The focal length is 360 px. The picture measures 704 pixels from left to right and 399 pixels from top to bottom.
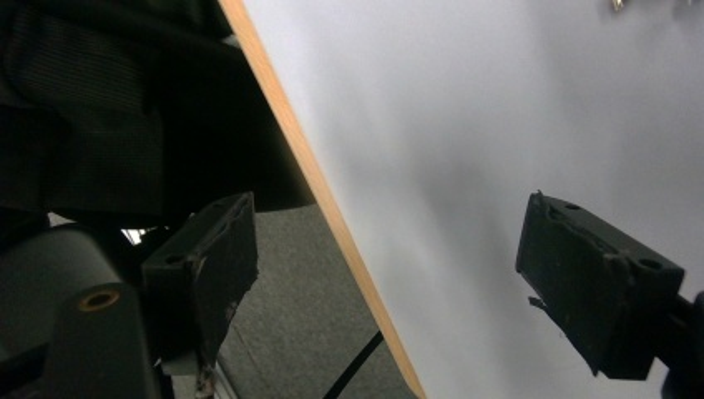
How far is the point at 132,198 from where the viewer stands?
204 mm

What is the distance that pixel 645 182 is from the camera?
116mm

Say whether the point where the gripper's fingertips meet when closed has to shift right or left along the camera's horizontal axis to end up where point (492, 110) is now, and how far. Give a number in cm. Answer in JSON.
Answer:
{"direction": "right", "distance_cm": 3.9}

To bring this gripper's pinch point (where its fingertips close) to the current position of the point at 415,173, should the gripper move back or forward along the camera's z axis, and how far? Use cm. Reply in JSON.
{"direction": "forward", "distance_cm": 2.4}

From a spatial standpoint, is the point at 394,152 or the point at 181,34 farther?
the point at 181,34

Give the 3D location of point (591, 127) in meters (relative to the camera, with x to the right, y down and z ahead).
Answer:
(0.078, -0.023, 0.116)

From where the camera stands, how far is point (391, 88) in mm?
129

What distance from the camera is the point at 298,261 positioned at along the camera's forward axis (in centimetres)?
87.7

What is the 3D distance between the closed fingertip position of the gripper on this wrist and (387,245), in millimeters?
39

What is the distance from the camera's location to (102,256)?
189 mm

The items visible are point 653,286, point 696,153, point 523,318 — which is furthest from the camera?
point 523,318

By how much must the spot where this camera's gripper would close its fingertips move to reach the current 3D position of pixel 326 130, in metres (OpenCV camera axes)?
(-0.019, -0.033, 0.028)

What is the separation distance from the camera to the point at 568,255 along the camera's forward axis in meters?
0.079

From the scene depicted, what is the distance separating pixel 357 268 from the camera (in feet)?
0.513

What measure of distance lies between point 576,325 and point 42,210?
0.784ft

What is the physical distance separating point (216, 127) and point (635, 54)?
0.202m

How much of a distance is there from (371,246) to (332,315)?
0.799 meters

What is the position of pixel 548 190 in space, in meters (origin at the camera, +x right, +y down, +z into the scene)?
(0.069, -0.003, 0.126)

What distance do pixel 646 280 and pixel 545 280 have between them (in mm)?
27

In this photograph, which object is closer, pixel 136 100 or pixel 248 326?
pixel 136 100

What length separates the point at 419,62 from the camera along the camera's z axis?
0.124 m

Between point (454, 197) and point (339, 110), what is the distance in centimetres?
5.4

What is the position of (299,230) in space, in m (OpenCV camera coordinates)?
(-0.121, 0.073, 0.845)

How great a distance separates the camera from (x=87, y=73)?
17.1 cm

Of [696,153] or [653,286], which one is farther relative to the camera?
[696,153]

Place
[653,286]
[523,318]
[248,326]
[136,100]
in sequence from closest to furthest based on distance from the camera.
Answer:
[653,286] < [523,318] < [136,100] < [248,326]
